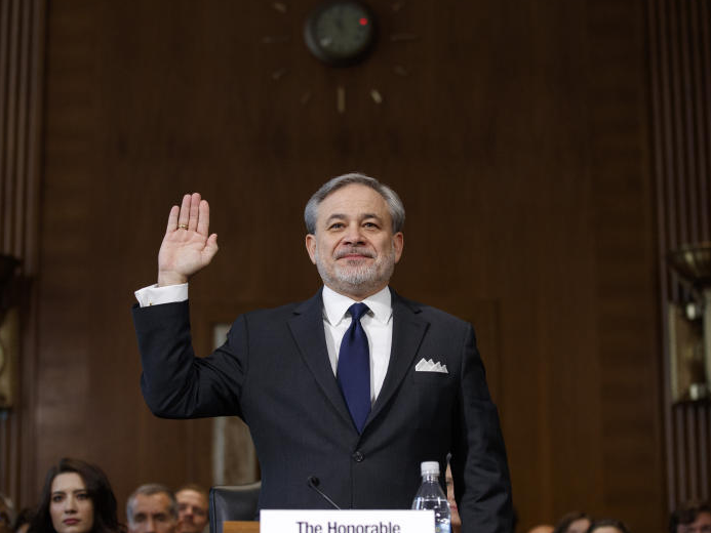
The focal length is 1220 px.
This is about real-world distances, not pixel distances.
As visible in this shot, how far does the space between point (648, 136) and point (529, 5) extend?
3.42 ft

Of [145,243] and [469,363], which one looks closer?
[469,363]

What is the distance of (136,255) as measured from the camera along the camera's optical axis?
22.7 ft

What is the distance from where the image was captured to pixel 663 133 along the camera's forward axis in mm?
7097

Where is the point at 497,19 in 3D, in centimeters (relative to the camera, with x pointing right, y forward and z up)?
(83, 719, 145)

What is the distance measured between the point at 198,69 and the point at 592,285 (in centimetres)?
260

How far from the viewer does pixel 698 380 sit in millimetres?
6716

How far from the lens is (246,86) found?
280 inches

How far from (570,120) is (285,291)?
1.93 m

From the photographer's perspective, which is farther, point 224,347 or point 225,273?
point 225,273

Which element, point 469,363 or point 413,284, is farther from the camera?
point 413,284

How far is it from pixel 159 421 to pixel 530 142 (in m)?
2.65

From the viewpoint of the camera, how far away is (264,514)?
1941 mm

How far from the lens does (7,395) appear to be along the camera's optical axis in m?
6.71

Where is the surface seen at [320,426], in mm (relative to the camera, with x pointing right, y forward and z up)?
(-74, 2583, -340)

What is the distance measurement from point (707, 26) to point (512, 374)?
2355 mm

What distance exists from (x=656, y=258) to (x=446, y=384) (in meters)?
4.58

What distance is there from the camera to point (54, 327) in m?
6.89

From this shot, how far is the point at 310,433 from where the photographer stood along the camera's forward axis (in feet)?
8.48

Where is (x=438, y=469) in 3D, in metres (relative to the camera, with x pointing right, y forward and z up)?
(0.16, 2.35, -0.39)

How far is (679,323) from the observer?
22.3ft
